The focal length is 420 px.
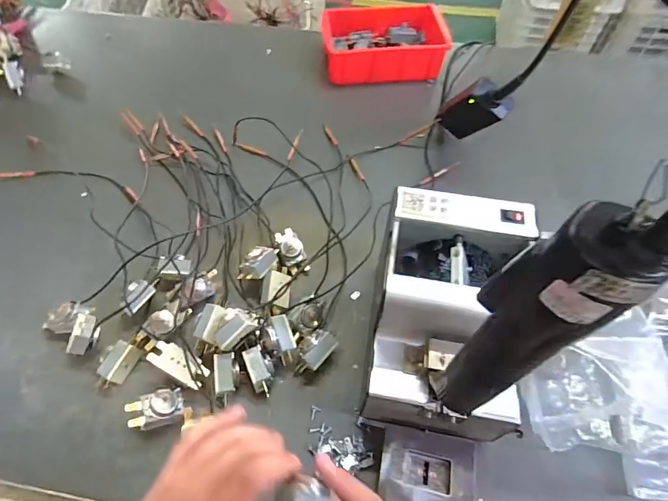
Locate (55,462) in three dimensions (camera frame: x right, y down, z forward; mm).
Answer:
(-269, 204, 386)

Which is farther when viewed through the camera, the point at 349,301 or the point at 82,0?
the point at 82,0

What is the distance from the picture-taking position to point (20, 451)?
38.8 centimetres

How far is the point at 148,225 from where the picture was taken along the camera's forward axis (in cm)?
52.2

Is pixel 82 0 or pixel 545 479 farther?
pixel 82 0

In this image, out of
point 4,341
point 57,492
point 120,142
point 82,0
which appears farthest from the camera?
point 82,0

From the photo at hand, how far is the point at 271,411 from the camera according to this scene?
1.339 feet

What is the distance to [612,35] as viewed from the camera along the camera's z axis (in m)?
1.687

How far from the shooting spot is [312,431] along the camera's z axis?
15.82 inches

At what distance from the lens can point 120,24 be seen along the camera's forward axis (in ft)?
2.527

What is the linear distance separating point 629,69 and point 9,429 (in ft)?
3.358

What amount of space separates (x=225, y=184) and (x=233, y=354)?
0.820ft

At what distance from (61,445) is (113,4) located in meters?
2.005

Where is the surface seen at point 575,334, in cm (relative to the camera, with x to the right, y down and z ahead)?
(11.0, 3.8, 19.7)

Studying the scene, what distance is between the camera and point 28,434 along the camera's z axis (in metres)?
0.393

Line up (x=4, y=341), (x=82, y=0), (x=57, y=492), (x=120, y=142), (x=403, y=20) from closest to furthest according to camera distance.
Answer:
(x=57, y=492) < (x=4, y=341) < (x=120, y=142) < (x=403, y=20) < (x=82, y=0)

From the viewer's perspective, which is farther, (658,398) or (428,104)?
(428,104)

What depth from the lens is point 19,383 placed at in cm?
41.1

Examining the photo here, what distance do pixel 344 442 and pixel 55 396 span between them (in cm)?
29.7

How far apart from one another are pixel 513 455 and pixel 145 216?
0.491 metres

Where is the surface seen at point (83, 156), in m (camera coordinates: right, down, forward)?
(-0.388, -0.146, 0.621)

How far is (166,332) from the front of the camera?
0.432 m

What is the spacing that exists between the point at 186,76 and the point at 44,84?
0.782 ft
